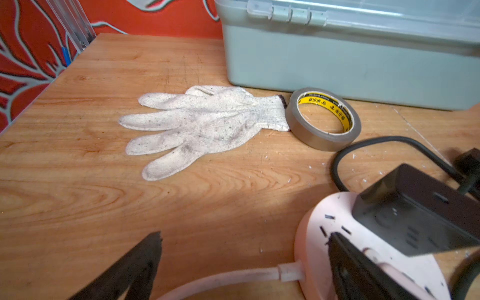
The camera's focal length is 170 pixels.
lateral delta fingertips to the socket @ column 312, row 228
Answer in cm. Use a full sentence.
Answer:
Measured left/right from the fingertips, the socket @ column 312, row 228 sits 5.6 cm to the right.
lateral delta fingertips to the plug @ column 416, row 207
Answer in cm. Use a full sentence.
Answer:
Measured left/right from the fingertips, the plug @ column 416, row 207 sits 10.4 cm to the right.
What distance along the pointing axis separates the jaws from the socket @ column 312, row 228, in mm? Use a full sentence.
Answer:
To be level with the socket @ column 312, row 228, the gripper must still advance 29 mm.
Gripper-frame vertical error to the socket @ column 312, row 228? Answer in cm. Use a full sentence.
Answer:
The gripper's vertical error to the socket @ column 312, row 228, expressed in its own frame, is 2.8 cm down.
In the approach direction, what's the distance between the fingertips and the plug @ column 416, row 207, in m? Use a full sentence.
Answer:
Measured along the approach axis, the fingertips are short of the plug @ column 416, row 207 by 0.012 m.
